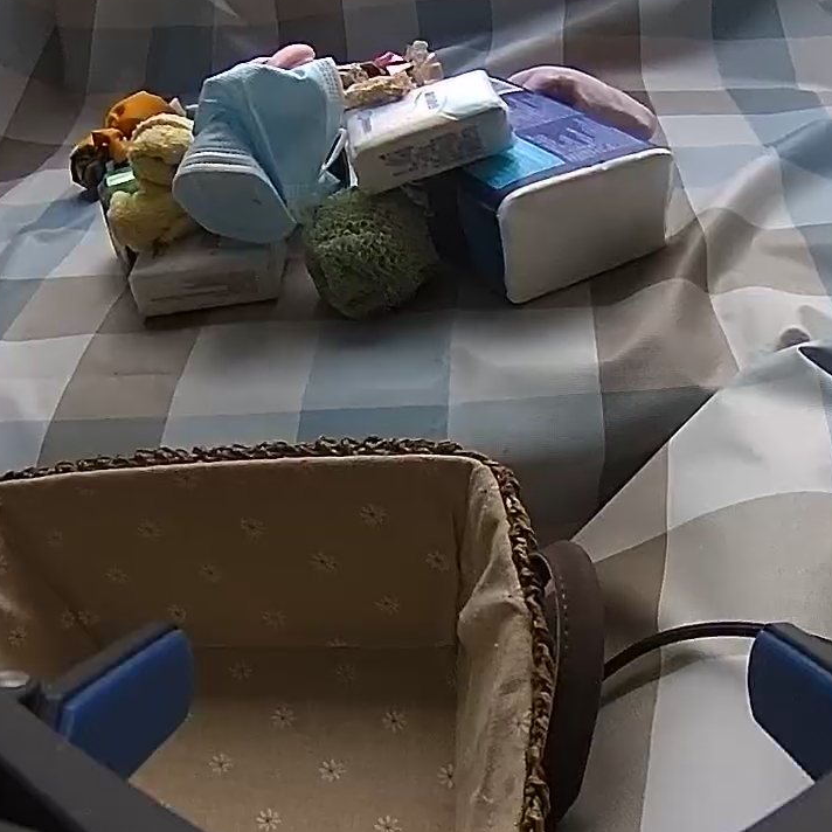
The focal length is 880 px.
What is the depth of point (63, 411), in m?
0.38
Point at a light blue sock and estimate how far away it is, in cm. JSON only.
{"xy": [258, 151], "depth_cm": 38.5}
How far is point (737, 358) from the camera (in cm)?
37.0
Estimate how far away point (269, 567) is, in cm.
34.4
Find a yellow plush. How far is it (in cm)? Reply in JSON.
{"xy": [153, 174], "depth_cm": 40.9}
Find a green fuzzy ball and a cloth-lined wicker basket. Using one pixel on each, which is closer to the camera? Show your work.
Green fuzzy ball: at (369, 250), depth: about 38.2 cm
Cloth-lined wicker basket: at (235, 466), depth: about 32.2 cm
Compare the depths: 32.2 < 38.2
Closer to the camera: cloth-lined wicker basket
